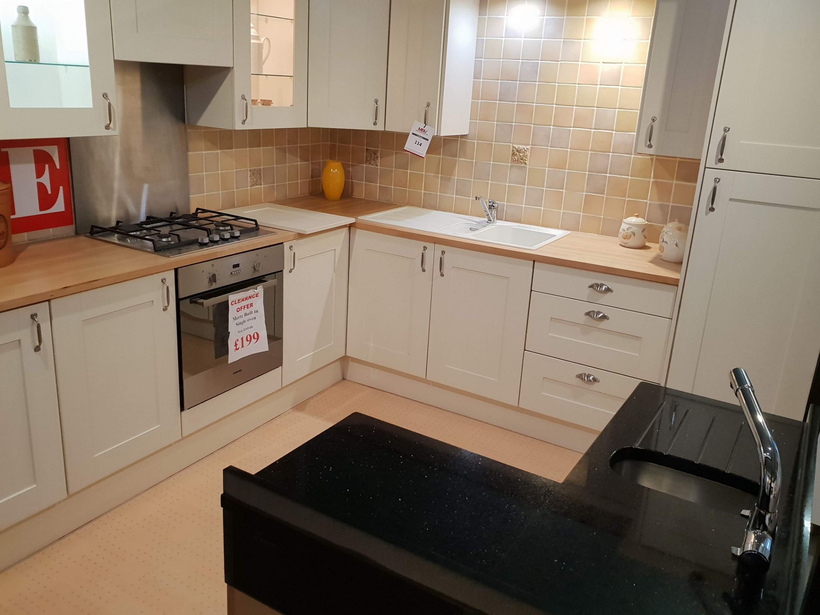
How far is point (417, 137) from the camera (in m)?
3.434
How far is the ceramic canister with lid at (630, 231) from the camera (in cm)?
311.5
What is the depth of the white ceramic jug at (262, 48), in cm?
298.2
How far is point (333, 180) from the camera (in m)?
3.867
